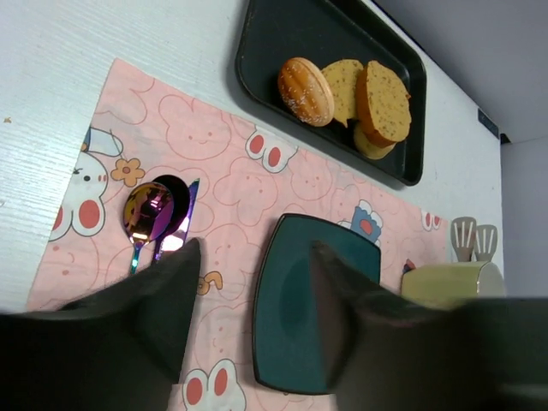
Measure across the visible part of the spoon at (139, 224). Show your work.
True size ≈ 3.3 cm
Edges: (123, 214), (156, 236)
Size in the image = √((156 - 123)² + (236 - 214)²) = 40 px
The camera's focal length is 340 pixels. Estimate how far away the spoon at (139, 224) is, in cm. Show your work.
Depth = focal length · true size / size in the image = 340 · 3.3 / 40 = 28.1 cm
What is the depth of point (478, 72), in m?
0.672
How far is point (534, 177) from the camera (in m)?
0.769
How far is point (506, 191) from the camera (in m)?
0.807
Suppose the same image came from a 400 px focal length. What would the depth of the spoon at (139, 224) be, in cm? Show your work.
Depth = focal length · true size / size in the image = 400 · 3.3 / 40 = 33.0 cm
